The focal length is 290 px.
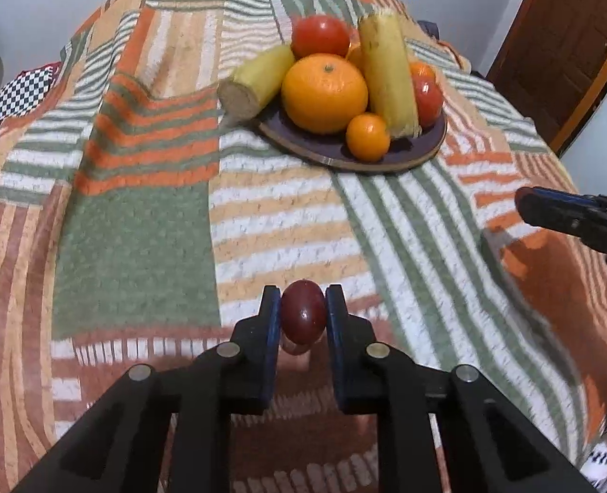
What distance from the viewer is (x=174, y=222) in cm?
16.5

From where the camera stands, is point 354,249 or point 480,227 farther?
point 480,227

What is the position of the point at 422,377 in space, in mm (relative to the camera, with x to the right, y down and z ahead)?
(32, 36, 69)

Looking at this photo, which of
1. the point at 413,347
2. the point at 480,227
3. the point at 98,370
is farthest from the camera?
the point at 480,227

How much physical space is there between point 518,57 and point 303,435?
7.634 ft

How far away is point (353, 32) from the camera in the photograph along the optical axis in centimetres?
34.6

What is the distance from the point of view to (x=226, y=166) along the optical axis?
19.0cm

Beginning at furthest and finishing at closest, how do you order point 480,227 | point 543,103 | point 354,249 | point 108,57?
point 543,103 → point 108,57 → point 480,227 → point 354,249

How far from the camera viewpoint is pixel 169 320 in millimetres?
130

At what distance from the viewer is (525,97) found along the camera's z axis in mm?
1375

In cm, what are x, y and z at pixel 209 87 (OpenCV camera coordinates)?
(-8.9, -14.7, 23.3)

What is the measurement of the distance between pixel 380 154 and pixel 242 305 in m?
0.139

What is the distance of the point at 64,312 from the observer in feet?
0.403

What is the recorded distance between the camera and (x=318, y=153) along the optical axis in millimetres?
200

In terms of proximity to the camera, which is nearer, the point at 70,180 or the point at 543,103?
the point at 70,180

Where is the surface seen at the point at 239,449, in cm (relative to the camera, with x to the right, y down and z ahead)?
(-2.6, 8.5, 9.8)

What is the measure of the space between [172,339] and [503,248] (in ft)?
0.732

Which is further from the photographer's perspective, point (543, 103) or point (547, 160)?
point (543, 103)

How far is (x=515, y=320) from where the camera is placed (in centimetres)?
15.0

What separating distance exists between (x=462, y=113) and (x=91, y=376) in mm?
391

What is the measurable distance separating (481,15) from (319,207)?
84.61 inches

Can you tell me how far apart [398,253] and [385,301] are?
3.3 cm

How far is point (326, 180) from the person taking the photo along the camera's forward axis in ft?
0.641
